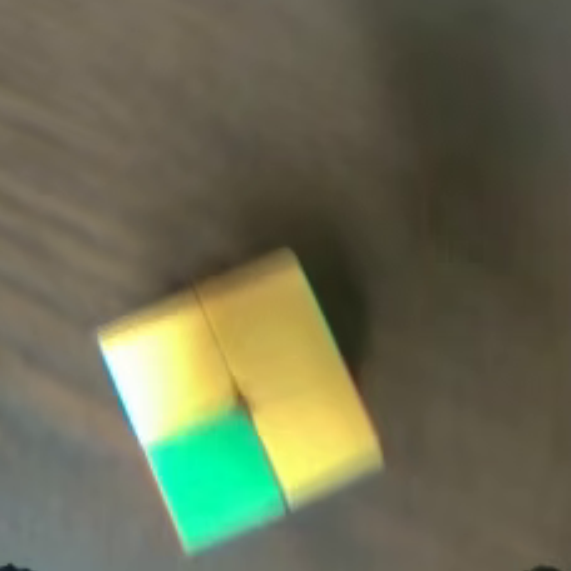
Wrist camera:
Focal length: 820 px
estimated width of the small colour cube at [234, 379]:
1.9 inches
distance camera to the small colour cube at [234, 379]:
7.1 inches
